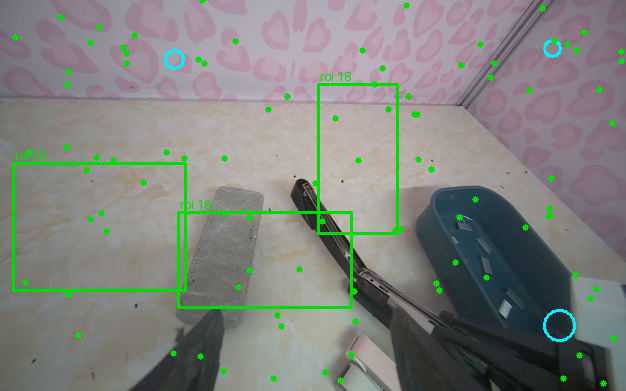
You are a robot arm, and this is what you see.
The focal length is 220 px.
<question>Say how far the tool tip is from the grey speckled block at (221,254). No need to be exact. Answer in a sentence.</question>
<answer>I'd put it at 19 cm.</answer>
